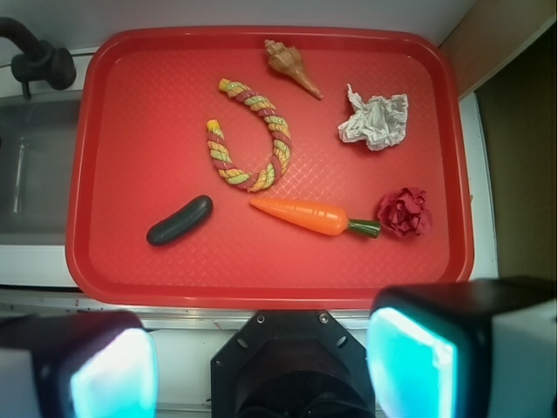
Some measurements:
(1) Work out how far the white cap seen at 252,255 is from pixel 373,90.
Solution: I can't see the white cap here.
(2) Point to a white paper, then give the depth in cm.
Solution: 376,119, 28.0 centimeters
